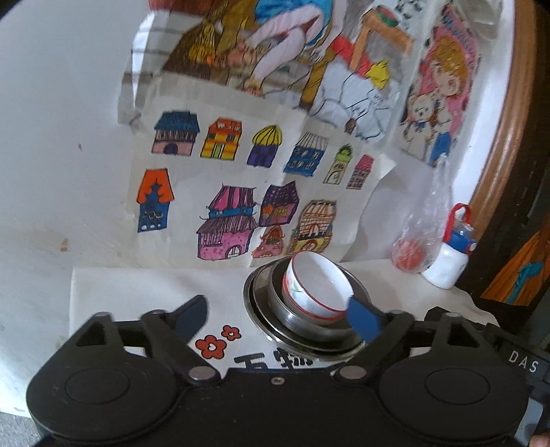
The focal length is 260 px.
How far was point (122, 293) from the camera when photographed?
24.8 centimetres

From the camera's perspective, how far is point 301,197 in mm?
360

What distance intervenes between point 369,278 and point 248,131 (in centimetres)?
33.7

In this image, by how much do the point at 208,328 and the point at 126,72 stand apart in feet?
0.904

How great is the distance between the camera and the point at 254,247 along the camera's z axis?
0.365 meters

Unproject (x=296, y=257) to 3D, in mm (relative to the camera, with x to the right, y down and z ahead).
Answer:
(21, 23, 283)

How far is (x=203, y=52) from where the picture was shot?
0.199m

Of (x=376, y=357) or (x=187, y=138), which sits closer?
(x=376, y=357)

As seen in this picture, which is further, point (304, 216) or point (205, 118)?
point (304, 216)

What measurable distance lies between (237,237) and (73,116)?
0.257 metres

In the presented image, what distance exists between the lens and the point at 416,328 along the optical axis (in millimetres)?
85

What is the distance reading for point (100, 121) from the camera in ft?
0.620

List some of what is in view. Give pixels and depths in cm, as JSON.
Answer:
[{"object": "metal plate", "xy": [261, 309], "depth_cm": 26.6}, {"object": "metal bowl", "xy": [300, 321], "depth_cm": 24.4}, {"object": "white bowl", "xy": [318, 287], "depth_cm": 27.5}]

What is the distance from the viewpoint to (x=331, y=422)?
4.3 cm

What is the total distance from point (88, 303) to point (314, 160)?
33.0 cm

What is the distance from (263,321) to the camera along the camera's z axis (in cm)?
25.3

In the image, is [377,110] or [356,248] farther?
[356,248]

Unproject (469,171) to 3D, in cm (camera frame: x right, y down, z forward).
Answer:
(50.4, -17.1, 52.2)
